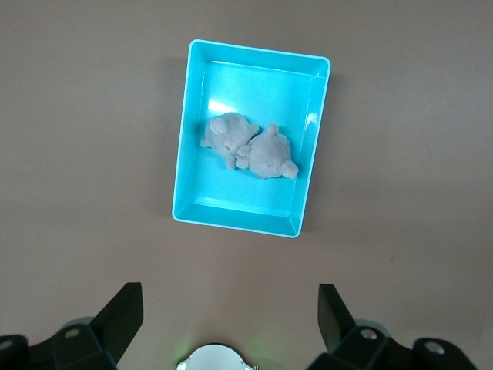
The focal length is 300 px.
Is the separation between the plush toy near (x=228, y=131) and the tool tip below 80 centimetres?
Yes.
